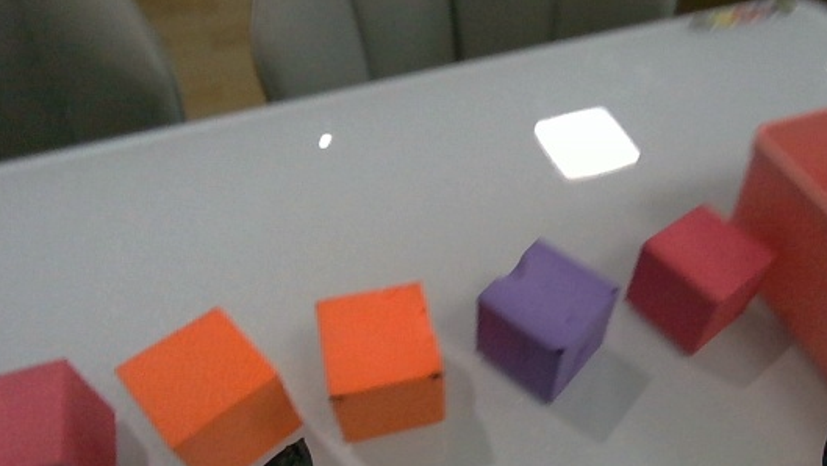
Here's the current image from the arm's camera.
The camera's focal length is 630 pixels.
> Is the purple cube near (543, 313) on the gripper's line, within 4 cm?
no
> What forward distance along the tool axis separates the fingertips from the purple cube near (543, 313)? Round it.
22 cm
